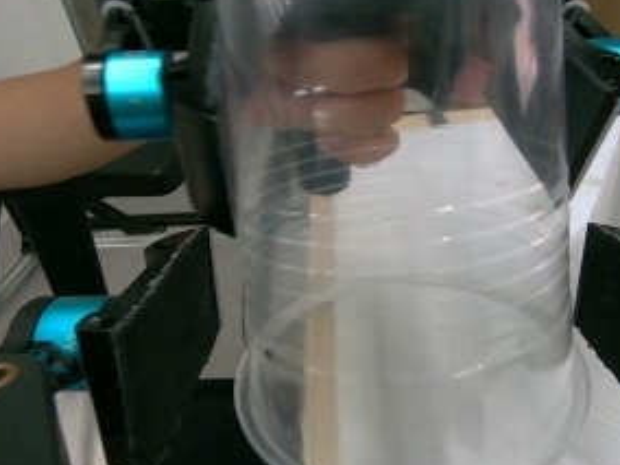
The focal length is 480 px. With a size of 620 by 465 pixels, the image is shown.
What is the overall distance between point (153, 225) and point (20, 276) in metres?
0.40

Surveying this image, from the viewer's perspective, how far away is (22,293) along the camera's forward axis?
1.41 meters

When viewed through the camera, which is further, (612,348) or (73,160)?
(73,160)

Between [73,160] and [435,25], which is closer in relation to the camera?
[435,25]

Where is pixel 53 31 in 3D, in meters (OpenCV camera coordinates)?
(-1.286, -1.013, 2.475)

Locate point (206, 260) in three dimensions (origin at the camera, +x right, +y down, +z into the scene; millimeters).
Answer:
(-20, 6, 96)

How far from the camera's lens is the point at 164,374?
0.249 ft

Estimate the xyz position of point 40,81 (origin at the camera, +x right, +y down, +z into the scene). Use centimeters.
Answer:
(-19.4, -10.9, 35.6)

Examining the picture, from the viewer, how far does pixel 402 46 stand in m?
0.08

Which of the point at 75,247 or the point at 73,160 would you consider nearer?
the point at 73,160

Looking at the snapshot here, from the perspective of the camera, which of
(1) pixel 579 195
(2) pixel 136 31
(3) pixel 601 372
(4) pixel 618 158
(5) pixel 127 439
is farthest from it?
(1) pixel 579 195

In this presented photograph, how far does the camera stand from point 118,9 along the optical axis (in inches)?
4.13

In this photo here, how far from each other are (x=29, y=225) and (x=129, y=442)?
1.483 ft

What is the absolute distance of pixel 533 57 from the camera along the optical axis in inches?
3.02

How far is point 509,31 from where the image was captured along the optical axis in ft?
0.25

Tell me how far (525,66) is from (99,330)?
77 millimetres

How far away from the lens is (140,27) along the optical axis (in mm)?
107

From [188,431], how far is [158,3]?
33.7 cm

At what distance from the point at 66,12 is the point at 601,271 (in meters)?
2.94

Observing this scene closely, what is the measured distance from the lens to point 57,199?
42.8 cm

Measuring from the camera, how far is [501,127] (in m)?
0.08

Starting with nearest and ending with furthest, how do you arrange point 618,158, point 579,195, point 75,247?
point 618,158 → point 579,195 → point 75,247

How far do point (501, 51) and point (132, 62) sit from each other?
70 millimetres
